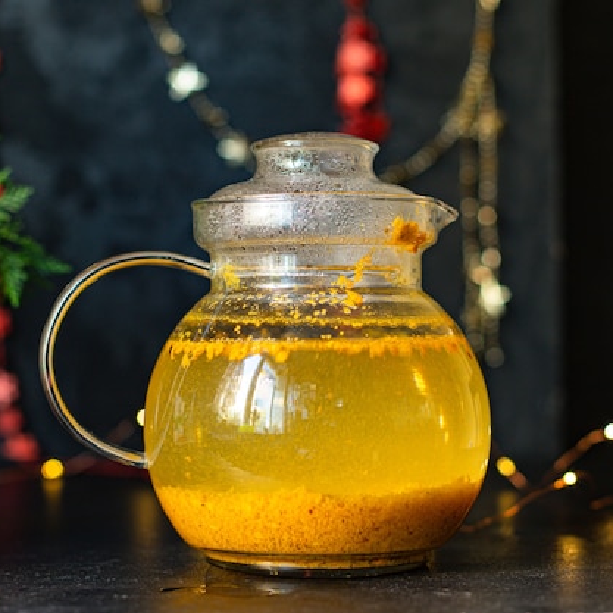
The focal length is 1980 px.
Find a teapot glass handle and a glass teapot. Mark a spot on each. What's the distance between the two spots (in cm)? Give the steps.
Teapot glass handle: pixel (55, 331), depth ≈ 82.8 cm
Glass teapot: pixel (309, 375), depth ≈ 78.4 cm
Gap across the image ≈ 10.8 cm
Depth gap = 82.8 - 78.4 = 4.4 cm
Distance = sqrt(gap across the image^2 + depth gap^2) = sqrt(10.8^2 + 4.4^2) = 11.7 cm
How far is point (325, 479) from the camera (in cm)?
77.8
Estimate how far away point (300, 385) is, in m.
0.783
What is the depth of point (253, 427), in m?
0.785
